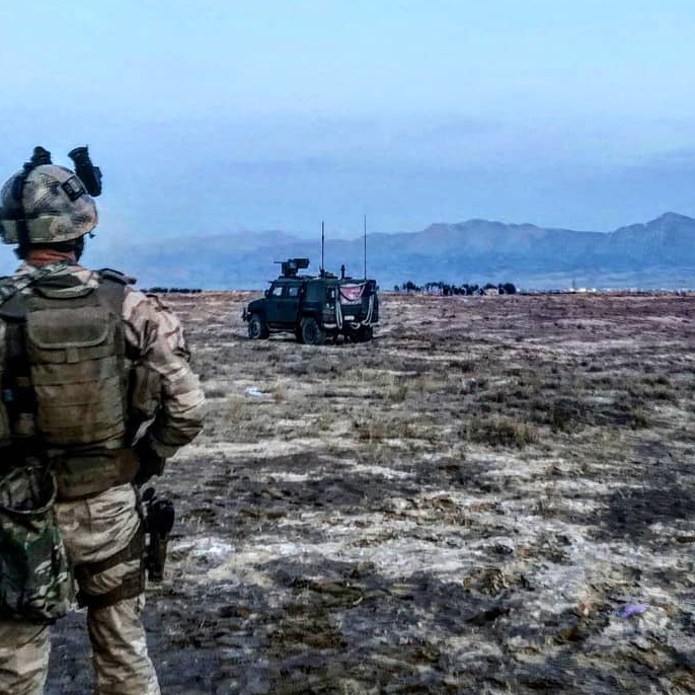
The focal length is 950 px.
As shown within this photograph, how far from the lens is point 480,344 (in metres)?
25.6

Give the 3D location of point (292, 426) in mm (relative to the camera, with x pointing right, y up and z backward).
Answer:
(-745, -1049, -12726)

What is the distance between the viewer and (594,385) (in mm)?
16833

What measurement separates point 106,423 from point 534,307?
46.5m

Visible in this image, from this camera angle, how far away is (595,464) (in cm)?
1039

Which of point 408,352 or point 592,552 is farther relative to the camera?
point 408,352

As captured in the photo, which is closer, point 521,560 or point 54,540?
point 54,540

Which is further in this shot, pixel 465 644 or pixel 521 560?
pixel 521 560

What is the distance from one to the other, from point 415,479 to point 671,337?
21.0m

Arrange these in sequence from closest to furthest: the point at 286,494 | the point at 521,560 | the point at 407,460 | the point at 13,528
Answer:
the point at 13,528, the point at 521,560, the point at 286,494, the point at 407,460

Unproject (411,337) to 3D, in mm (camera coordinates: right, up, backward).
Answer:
(1862, 287, -27730)

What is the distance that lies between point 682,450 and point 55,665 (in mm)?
8298

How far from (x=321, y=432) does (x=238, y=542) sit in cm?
502

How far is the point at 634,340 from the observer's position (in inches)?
1083

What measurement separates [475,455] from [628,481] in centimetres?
180

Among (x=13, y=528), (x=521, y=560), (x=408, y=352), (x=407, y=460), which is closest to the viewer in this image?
(x=13, y=528)

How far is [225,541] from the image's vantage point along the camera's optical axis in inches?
286

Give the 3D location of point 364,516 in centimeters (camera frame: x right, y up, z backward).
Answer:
(14, -142, -811)

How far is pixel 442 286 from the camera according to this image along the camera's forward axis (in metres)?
74.5

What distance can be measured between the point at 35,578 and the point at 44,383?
0.62 meters

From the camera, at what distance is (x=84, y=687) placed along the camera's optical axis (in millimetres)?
4658

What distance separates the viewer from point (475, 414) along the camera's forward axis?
44.5 feet

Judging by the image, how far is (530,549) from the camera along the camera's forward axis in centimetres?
716
